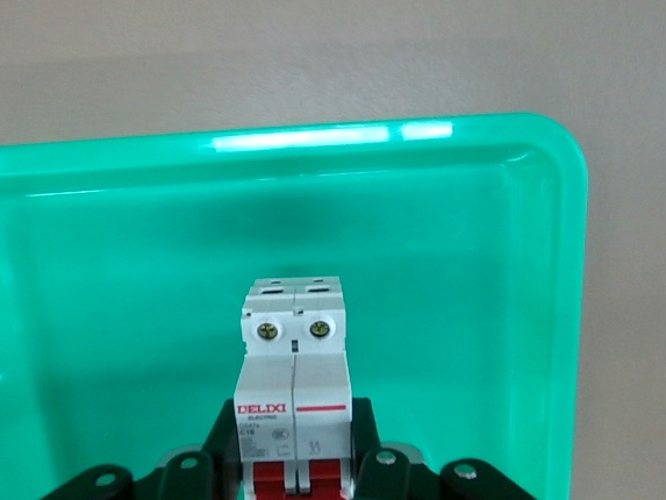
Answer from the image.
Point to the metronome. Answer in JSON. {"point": null}
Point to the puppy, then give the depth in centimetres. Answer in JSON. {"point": null, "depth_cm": null}
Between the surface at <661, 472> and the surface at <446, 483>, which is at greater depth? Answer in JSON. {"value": "surface at <661, 472>"}
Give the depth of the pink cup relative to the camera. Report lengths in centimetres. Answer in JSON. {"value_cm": null}
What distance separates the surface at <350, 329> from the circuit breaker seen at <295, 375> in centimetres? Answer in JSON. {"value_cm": 12.2}
